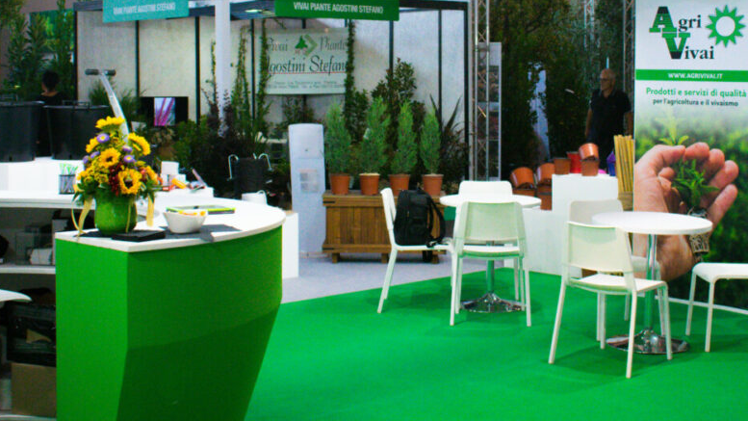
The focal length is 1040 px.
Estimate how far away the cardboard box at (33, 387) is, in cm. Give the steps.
Opposite edges: (33, 364), (33, 416)
Real size: about 24.5 cm
Size in pixels = 416 - 364 = 52 px
Distance = focal length * real size / size in pixels = 1040 * 24.5 / 52 = 490.0 cm
